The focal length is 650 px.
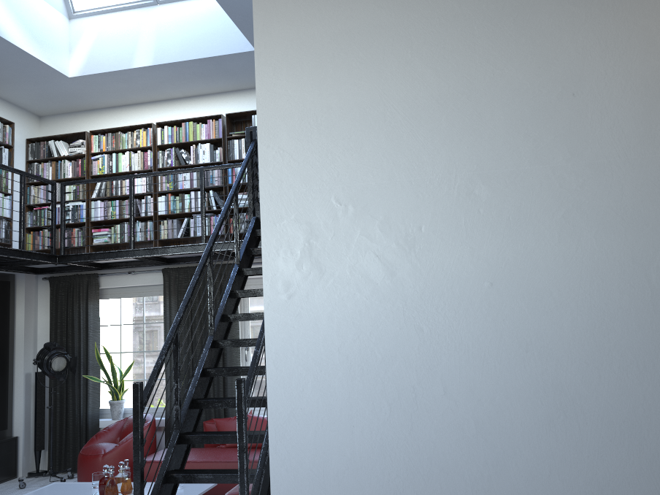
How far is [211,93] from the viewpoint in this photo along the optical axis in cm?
799

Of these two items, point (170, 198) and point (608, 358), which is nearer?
point (608, 358)

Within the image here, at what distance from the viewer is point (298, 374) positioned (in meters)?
2.72

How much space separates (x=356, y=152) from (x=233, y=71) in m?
5.02

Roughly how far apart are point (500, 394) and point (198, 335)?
5.53 m

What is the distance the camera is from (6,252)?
638 centimetres

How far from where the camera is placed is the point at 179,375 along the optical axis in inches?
150

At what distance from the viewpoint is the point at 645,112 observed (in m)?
2.54

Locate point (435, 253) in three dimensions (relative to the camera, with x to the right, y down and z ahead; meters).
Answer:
(0.43, 0.02, 2.65)

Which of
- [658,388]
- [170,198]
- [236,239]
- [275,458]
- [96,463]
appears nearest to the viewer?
[658,388]

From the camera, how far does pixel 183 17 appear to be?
7038 mm

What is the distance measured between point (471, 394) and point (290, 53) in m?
1.65

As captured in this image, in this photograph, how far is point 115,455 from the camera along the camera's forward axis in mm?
6774

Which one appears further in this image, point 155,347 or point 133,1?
point 155,347

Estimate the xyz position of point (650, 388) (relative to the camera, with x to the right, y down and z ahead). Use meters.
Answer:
(1.19, 0.52, 2.43)

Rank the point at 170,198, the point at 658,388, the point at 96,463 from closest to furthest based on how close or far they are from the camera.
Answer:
the point at 658,388, the point at 96,463, the point at 170,198

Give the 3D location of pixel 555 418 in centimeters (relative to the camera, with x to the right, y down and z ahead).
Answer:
(86, 65, 249)

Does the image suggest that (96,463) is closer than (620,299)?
No

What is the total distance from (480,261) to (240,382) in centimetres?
136

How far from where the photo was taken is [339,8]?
9.35 ft

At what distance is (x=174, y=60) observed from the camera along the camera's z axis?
23.0ft

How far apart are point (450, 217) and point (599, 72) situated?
0.83m

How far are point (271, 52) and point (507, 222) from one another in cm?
128
